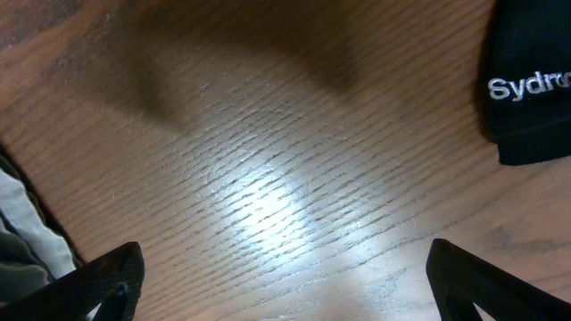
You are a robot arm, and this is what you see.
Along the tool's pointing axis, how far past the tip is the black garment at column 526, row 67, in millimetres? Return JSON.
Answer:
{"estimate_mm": 51}
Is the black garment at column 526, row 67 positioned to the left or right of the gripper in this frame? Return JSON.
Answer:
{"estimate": "right"}
